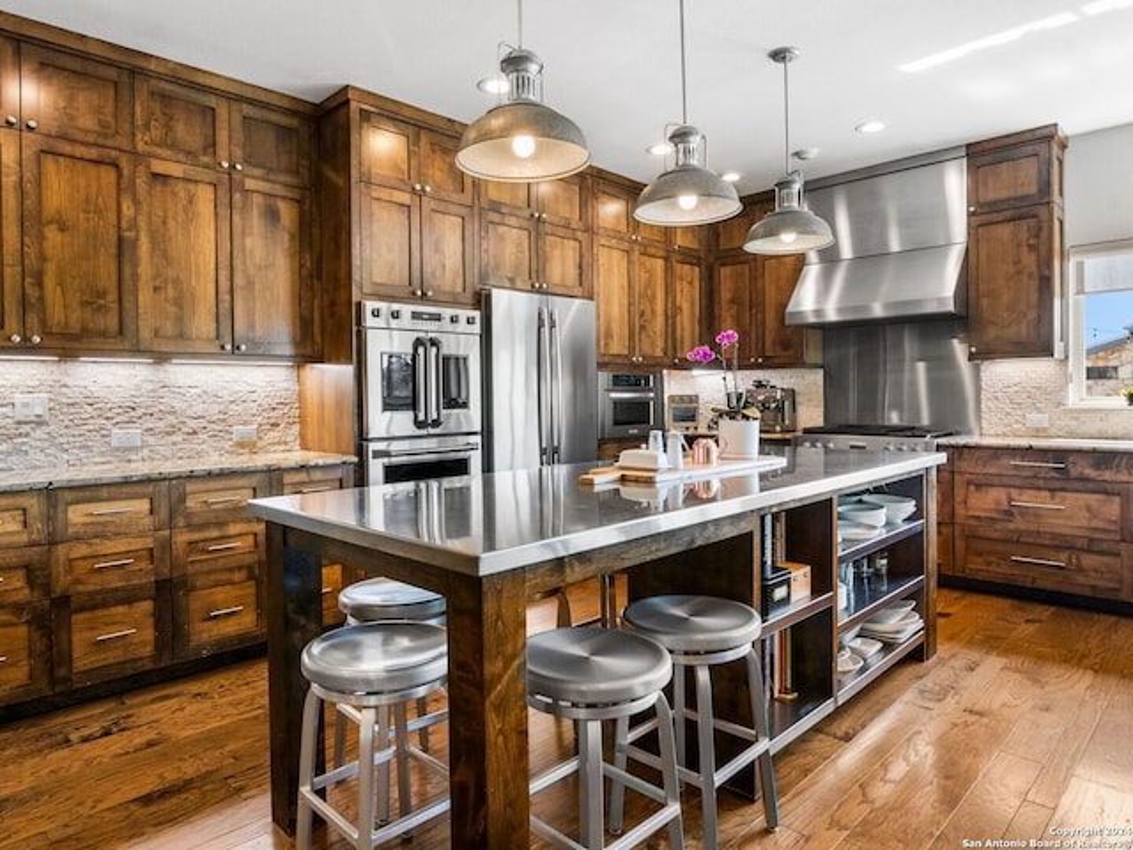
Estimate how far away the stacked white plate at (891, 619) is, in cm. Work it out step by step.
Edge pixels: (860, 635), (916, 603)
True span: about 27.2 cm
Apparent span = sqrt((916 - 860)^2 + (635 - 603)^2) = 64 px
Focal length: about 710 px
Depth = focal length * true span / apparent span = 710 * 27.2 / 64 = 301.8 cm
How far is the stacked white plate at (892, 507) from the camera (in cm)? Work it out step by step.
Edge pixels: (860, 496), (917, 506)
True span: about 23.9 cm
Apparent span = sqrt((917 - 860)^2 + (506 - 496)^2) = 58 px
Depth = focal length * true span / apparent span = 710 * 23.9 / 58 = 292.6 cm
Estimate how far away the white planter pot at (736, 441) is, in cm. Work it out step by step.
Edge pixels: (718, 439), (760, 439)
True span: about 16.2 cm
Apparent span = 760 - 718 = 42 px
Depth = focal length * true span / apparent span = 710 * 16.2 / 42 = 273.9 cm
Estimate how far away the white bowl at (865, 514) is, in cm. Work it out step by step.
Edge pixels: (838, 511), (886, 517)
True span: about 19.1 cm
Apparent span = sqrt((886 - 838)^2 + (517 - 511)^2) = 48 px
Depth = focal length * true span / apparent span = 710 * 19.1 / 48 = 282.5 cm
